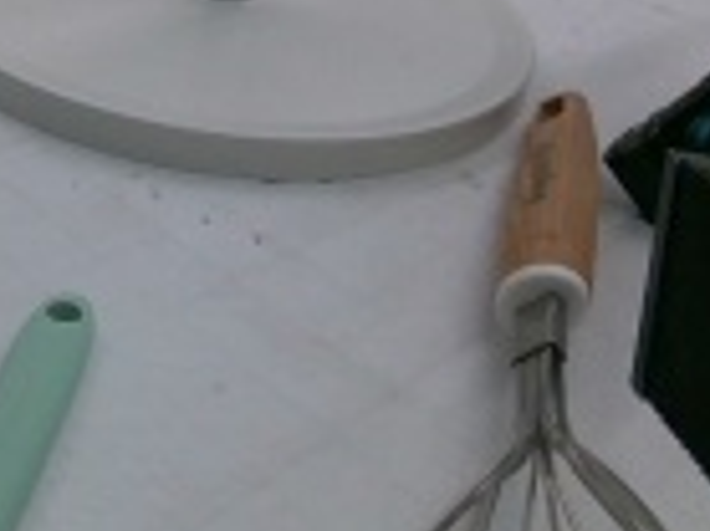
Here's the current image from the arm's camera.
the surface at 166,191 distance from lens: 0.29 m
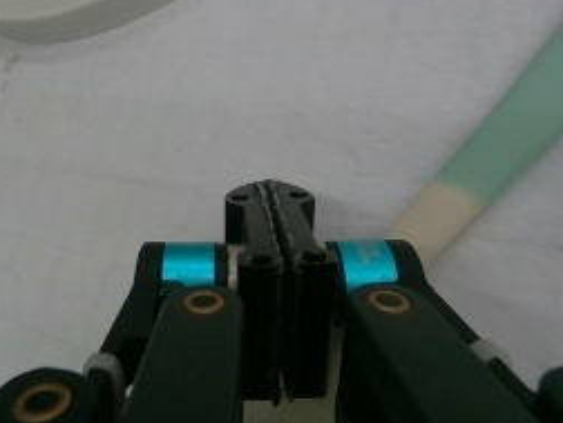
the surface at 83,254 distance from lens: 0.13 m
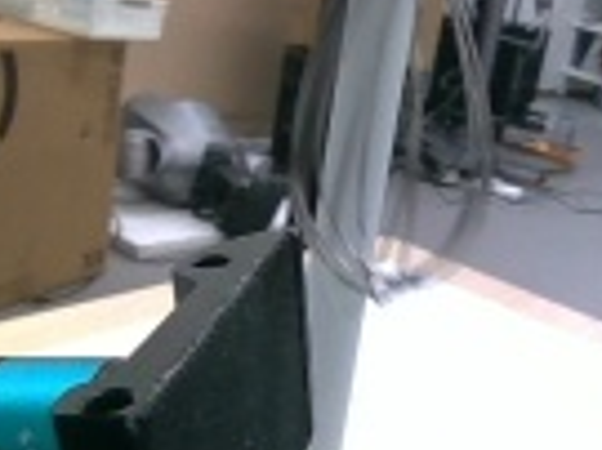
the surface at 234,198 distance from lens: 2.50 m
